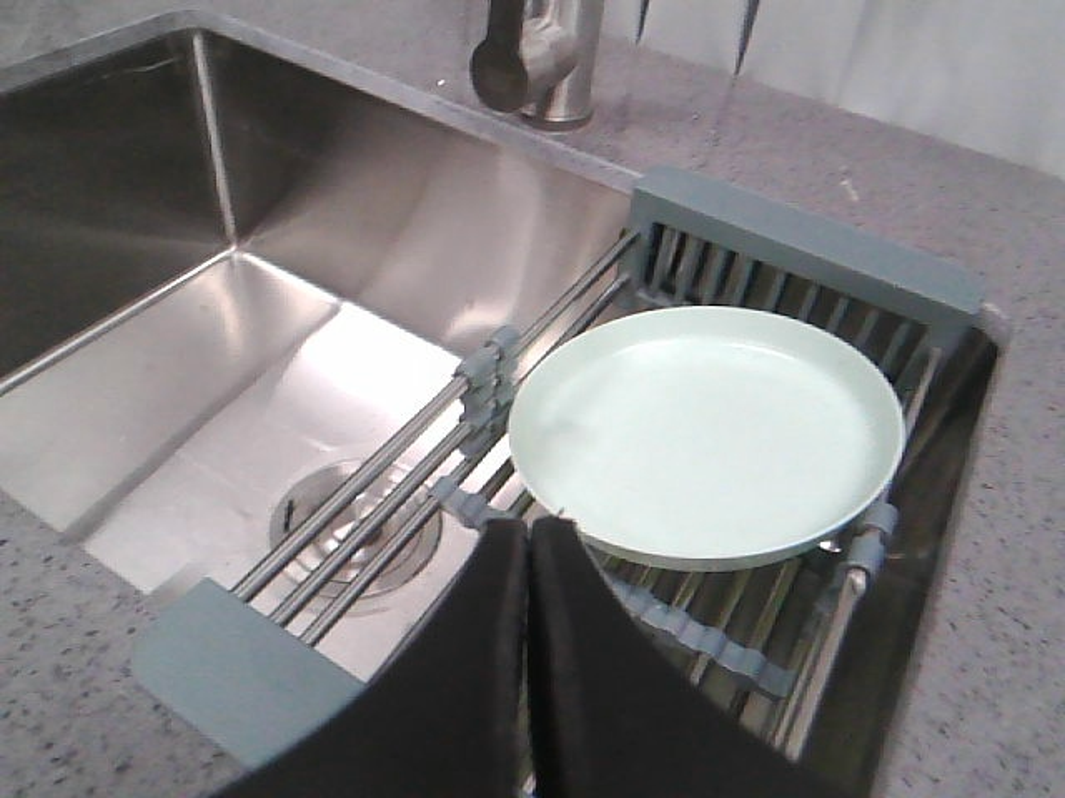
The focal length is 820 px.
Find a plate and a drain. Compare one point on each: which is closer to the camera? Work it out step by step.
Plate: pixel (708, 439), depth ≈ 41.7 cm
Drain: pixel (312, 489), depth ≈ 57.3 cm
Compare the depths: 41.7 < 57.3
Closer to the camera: plate
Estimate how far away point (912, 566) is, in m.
0.329
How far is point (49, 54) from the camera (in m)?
0.546
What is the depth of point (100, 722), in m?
0.238
